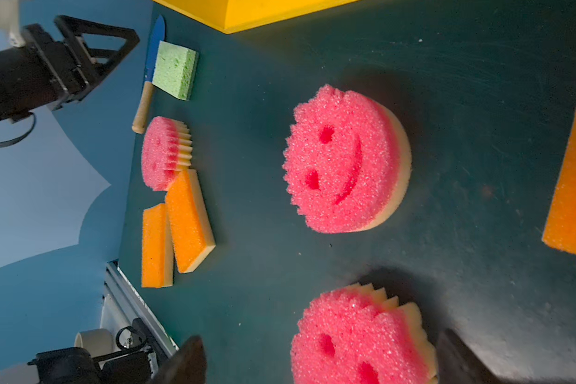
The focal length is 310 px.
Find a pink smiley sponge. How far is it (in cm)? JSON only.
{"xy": [166, 154], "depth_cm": 44.7}
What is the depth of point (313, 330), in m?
0.23
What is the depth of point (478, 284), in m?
0.19
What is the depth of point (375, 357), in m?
0.20
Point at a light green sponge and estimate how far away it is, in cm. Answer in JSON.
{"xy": [176, 59], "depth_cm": 48.8}
